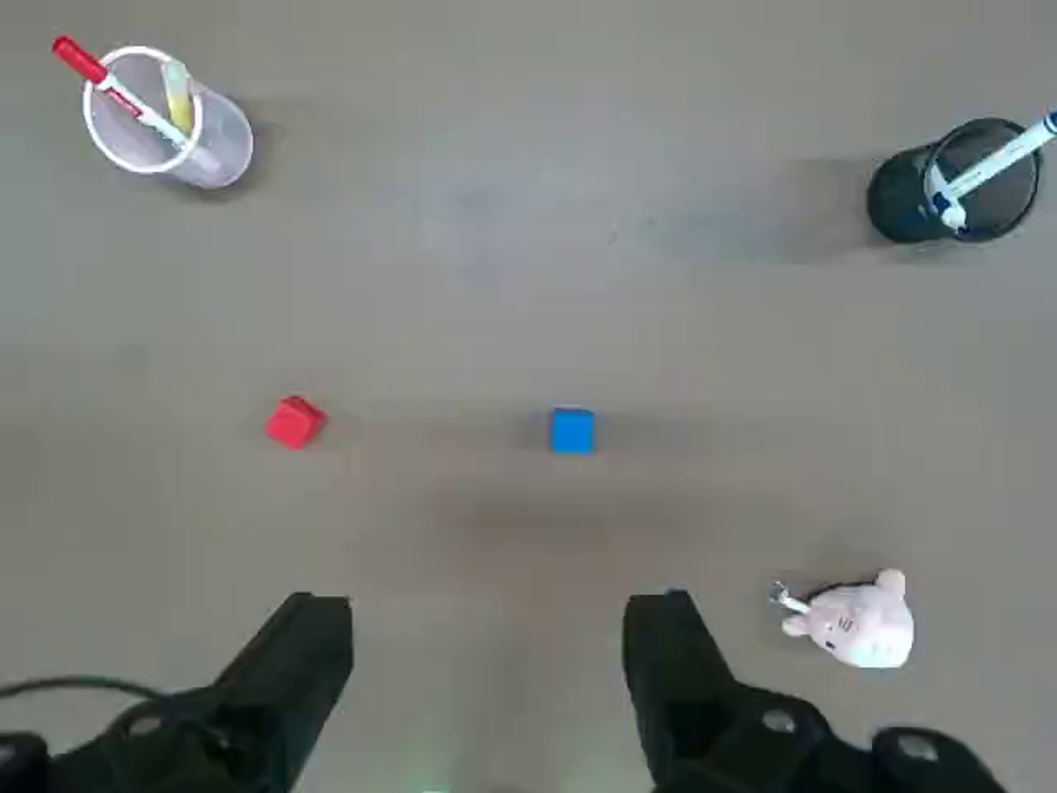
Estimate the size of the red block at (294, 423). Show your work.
Actual size ≈ 4.5 cm
Edges: (281, 443), (308, 402)
Apparent size = √((308 − 281)² + (443 − 402)²) = 49 px
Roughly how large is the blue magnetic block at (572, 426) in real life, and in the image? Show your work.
Actual size ≈ 4.1 cm
Edges: (572, 408), (572, 453)
Apparent size = 453 − 408 = 45 px
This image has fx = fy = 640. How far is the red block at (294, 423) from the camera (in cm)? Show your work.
Distance = focal length × actual size ÷ apparent size = 640 × 4.5 ÷ 49 = 58.8 cm
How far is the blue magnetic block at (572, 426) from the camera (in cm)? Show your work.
Distance = focal length × actual size ÷ apparent size = 640 × 4.1 ÷ 45 = 58.3 cm
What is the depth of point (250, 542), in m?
0.64
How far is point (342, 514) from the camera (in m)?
0.63
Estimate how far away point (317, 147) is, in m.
0.57
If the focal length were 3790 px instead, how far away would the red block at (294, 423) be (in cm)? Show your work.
Distance = focal length × actual size ÷ apparent size = 3790 × 4.5 ÷ 49 = 348.1 cm
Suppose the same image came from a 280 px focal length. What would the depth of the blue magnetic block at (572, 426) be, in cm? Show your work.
Distance = focal length × actual size ÷ apparent size = 280 × 4.1 ÷ 45 = 25.5 cm
